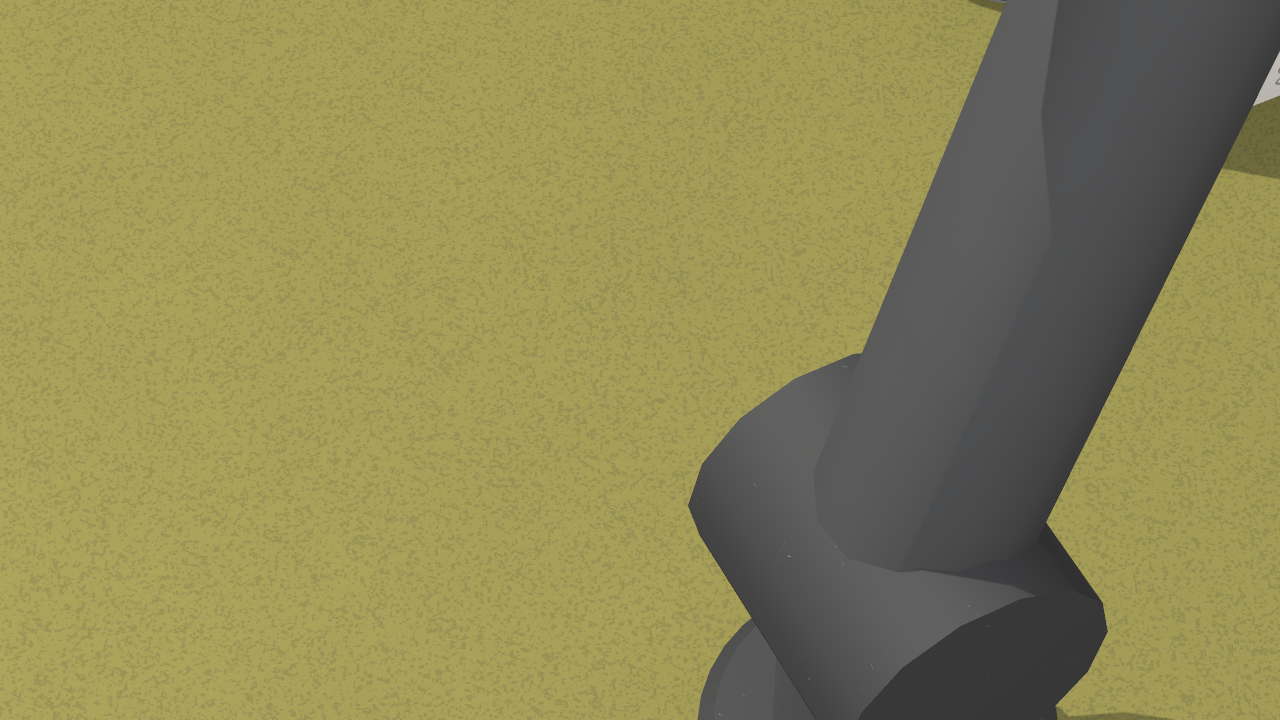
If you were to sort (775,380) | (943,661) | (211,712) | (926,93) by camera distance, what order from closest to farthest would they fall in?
(943,661)
(211,712)
(775,380)
(926,93)

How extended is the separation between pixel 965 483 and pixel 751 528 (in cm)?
6.3

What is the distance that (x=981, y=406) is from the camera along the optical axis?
0.660 metres

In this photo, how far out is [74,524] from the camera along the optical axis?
864mm

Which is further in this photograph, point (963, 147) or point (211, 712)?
point (211, 712)

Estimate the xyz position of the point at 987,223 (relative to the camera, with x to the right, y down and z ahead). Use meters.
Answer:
(0.066, -0.026, 0.633)

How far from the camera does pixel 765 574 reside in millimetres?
719

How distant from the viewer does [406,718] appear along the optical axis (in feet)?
2.723

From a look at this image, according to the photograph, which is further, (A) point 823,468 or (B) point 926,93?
(B) point 926,93

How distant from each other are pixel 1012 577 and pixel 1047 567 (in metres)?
0.011

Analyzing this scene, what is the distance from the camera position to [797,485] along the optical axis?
0.715m

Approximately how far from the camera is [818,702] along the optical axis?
71.1 cm

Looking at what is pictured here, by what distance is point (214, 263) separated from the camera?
91.4 centimetres

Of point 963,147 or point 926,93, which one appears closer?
point 963,147

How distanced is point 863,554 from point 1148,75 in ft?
0.479

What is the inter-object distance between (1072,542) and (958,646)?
0.171 metres

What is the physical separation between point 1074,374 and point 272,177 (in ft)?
1.112

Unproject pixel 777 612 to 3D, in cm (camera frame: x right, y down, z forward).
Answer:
(3.0, 5.4, 71.8)

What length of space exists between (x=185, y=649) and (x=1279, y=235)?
31.8 centimetres

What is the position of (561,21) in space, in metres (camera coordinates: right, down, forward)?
(-0.023, -0.098, 0.965)

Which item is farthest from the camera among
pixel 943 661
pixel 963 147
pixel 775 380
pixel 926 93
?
pixel 926 93

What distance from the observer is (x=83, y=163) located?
3.068 feet

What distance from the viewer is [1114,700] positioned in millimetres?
832
